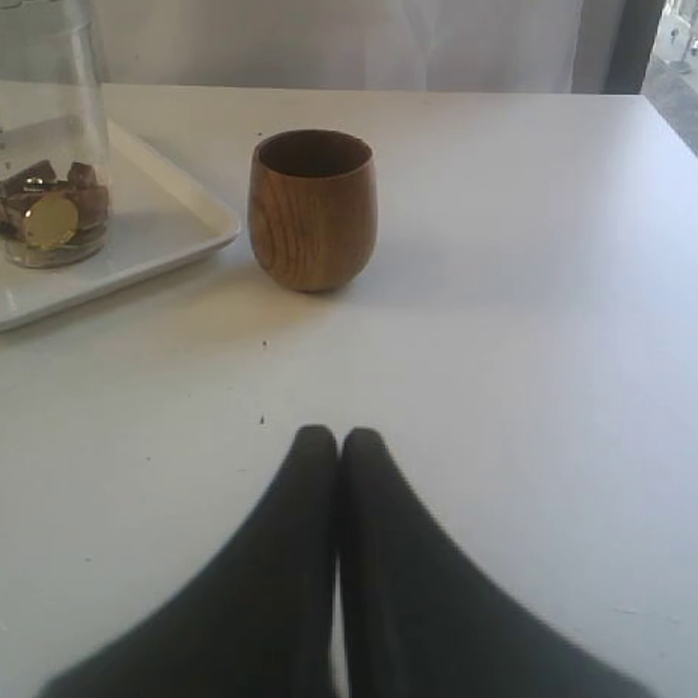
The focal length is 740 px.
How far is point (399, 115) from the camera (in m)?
0.719
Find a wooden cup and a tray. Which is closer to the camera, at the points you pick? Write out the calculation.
Wooden cup: pixel (313, 208), depth ~ 42.4 cm
Tray: pixel (154, 239), depth ~ 51.8 cm
Compare the depths: 42.4 < 51.8
Closer to the camera: wooden cup
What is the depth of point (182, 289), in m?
0.471
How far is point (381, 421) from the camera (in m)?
0.344
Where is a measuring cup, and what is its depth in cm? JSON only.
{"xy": [18, 127], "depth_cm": 43.5}
